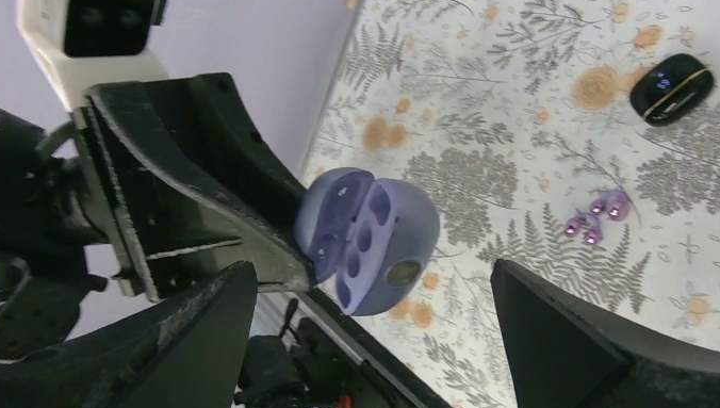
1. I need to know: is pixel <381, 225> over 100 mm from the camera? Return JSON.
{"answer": true}
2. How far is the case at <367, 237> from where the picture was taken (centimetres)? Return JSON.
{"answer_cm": 18.1}
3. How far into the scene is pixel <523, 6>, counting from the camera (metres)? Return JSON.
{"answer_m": 0.472}
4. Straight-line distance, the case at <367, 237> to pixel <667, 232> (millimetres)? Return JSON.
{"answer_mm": 285}
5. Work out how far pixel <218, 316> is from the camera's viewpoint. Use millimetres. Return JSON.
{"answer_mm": 117}
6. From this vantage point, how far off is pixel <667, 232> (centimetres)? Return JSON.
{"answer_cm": 34.4}
